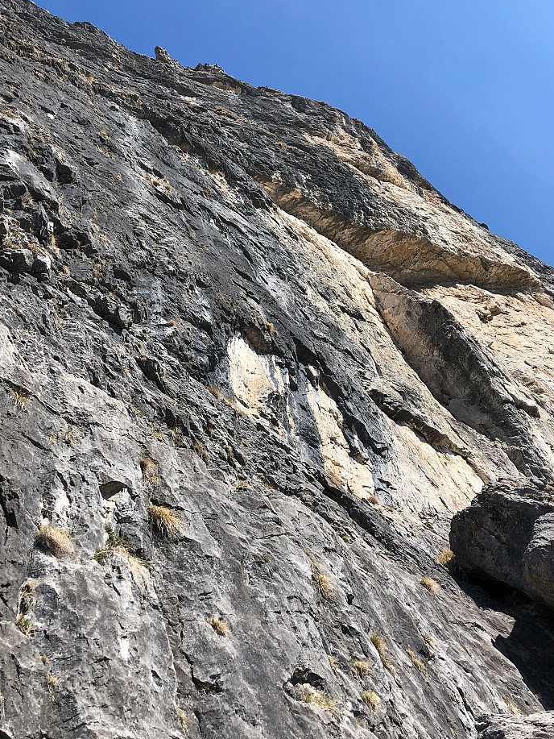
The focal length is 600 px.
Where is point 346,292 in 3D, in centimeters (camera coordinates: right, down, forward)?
(259, -285, 2249)

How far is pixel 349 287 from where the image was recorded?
23312mm

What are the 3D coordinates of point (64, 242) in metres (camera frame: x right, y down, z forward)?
(-4.15, -2.49, 11.71)

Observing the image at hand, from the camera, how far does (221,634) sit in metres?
7.05

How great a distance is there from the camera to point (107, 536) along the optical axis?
23.4 feet

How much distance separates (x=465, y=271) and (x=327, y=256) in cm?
877

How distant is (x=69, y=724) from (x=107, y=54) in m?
31.4

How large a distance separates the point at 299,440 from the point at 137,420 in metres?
4.88

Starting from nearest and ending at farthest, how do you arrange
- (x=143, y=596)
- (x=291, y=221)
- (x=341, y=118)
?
(x=143, y=596) → (x=291, y=221) → (x=341, y=118)

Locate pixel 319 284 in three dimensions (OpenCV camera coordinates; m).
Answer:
(1.47, -2.95, 21.02)

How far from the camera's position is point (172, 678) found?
20.6ft

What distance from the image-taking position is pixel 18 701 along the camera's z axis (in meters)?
4.96

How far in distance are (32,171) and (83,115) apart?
616 centimetres

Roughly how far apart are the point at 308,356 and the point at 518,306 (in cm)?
1728

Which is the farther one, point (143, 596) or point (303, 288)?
point (303, 288)

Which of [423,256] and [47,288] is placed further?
[423,256]

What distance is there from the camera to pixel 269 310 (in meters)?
16.0

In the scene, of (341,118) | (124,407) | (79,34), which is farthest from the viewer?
(341,118)

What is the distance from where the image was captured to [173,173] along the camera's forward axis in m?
18.9

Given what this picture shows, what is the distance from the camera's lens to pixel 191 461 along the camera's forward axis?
375 inches

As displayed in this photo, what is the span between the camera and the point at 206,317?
44.1 ft

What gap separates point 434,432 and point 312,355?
470cm

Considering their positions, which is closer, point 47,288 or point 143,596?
point 143,596
